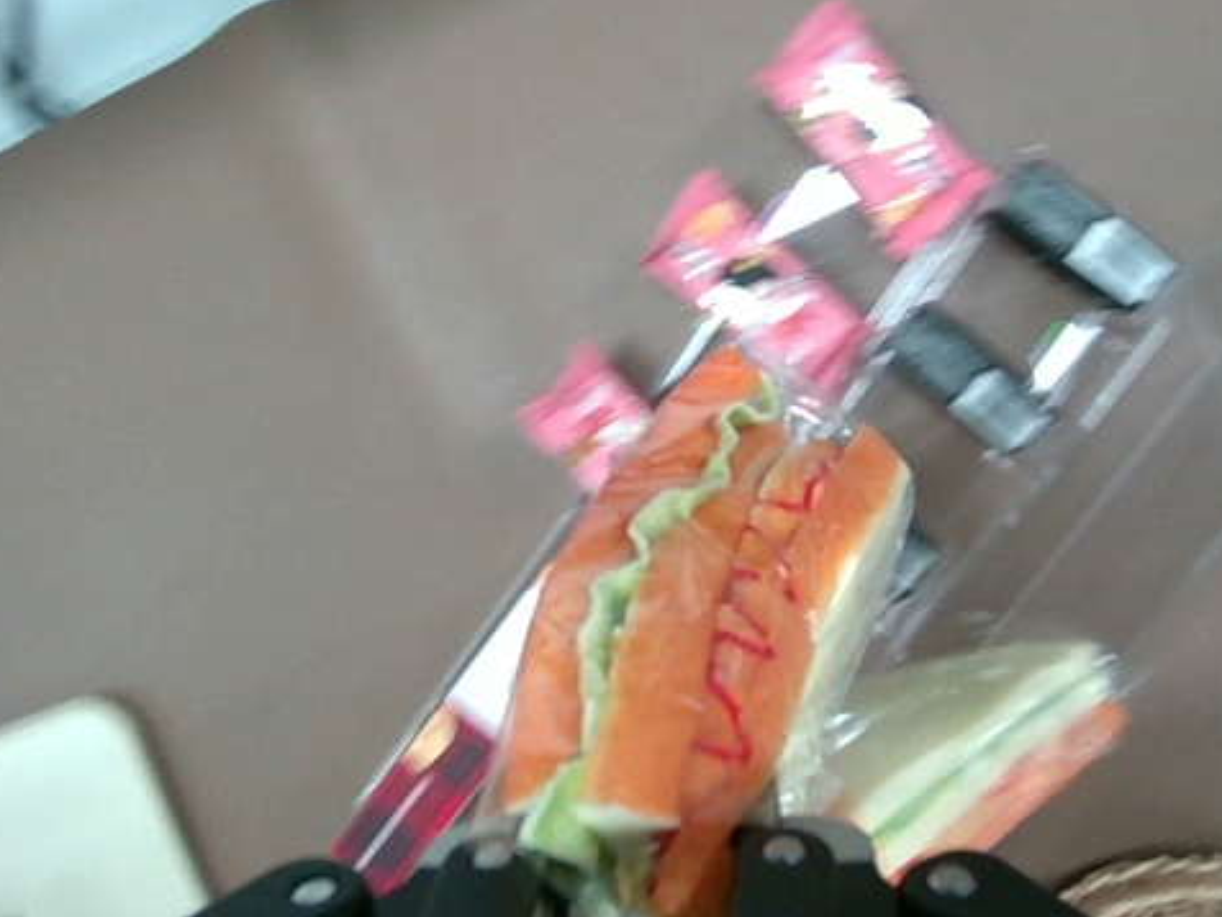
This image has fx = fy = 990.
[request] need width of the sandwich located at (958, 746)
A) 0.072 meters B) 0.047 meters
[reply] A
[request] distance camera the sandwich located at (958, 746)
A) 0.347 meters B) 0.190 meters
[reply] A
